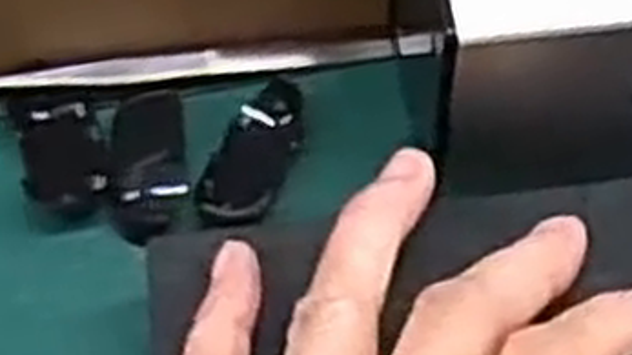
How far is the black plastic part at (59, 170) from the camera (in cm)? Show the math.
Opposite edges: (59, 100), (59, 227)
Real size ≈ 3.3 cm
Apparent size = 227 - 100 = 127 px
Focal length ≈ 1460 px
Distance from the camera = focal length · real size / apparent size = 1460 · 3.3 / 127 = 37.9 cm
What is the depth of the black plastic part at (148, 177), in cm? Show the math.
Opposite edges: (144, 93), (144, 245)
Real size ≈ 4.0 cm
Apparent size = 245 - 93 = 152 px
Distance from the camera = focal length · real size / apparent size = 1460 · 4.0 / 152 = 38.4 cm
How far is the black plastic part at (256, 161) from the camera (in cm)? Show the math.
Opposite edges: (293, 81), (218, 226)
Real size ≈ 4.3 cm
Apparent size = √((293 - 218)² + (226 - 81)²) = 163 px
Distance from the camera = focal length · real size / apparent size = 1460 · 4.3 / 163 = 38.5 cm
